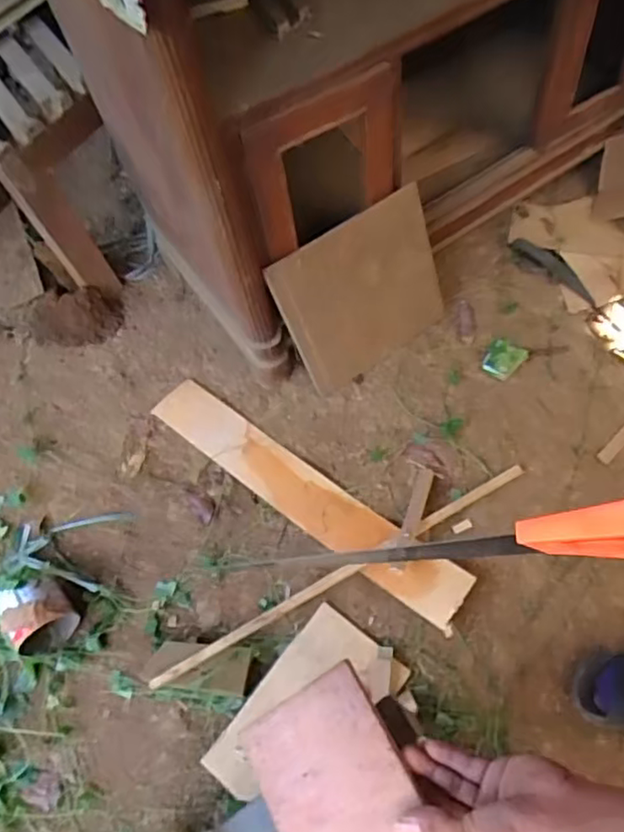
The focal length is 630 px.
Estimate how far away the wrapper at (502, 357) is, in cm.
136.2
